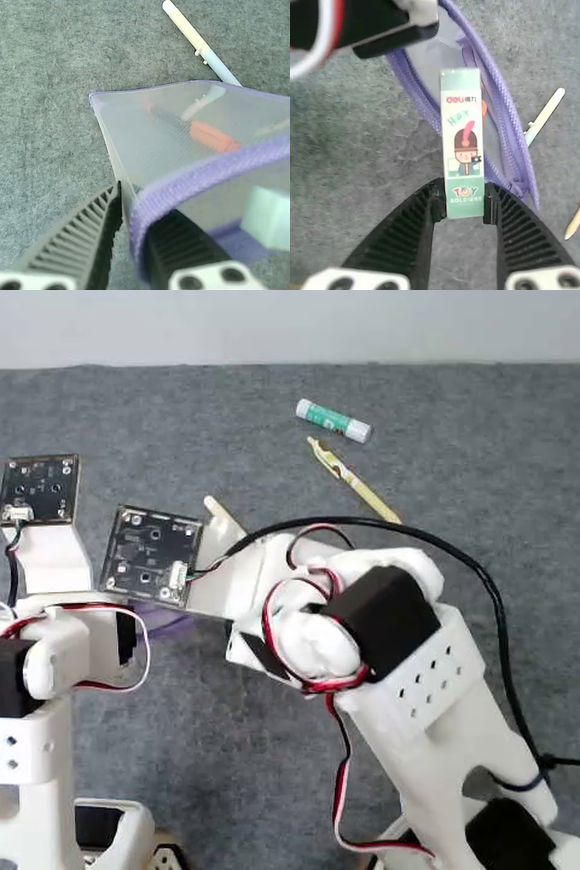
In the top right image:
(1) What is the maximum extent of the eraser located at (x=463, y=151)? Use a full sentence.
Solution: The overall length of the eraser located at (x=463, y=151) works out to 6.8 cm.
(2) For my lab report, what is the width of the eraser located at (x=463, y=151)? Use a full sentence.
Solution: The eraser located at (x=463, y=151) measures 1.9 cm across.
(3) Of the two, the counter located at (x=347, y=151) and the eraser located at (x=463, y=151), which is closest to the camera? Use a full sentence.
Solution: The counter located at (x=347, y=151) and the eraser located at (x=463, y=151) differ in depth, and the closer of them is the eraser.
